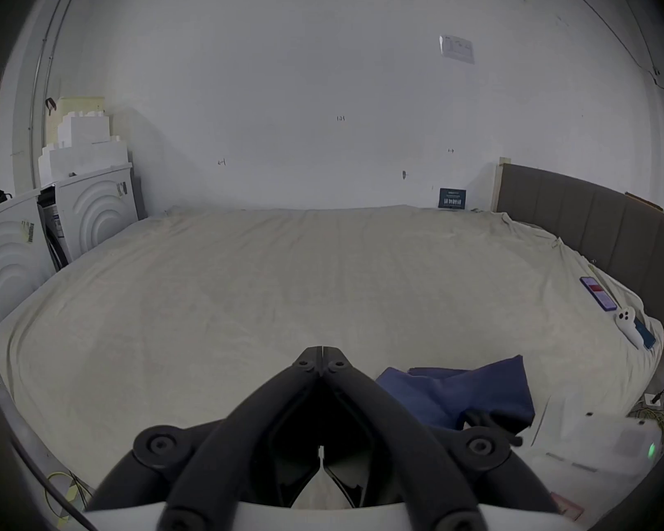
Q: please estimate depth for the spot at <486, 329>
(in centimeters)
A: 36.7 cm.
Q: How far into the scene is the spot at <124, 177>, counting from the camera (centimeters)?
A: 89.8 cm.
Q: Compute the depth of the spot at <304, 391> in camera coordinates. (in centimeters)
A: 7.8 cm.
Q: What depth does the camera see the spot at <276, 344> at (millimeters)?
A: 347 mm.
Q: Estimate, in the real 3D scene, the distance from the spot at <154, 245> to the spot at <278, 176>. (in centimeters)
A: 70.5 cm.
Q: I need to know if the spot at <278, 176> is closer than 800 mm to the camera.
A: No.
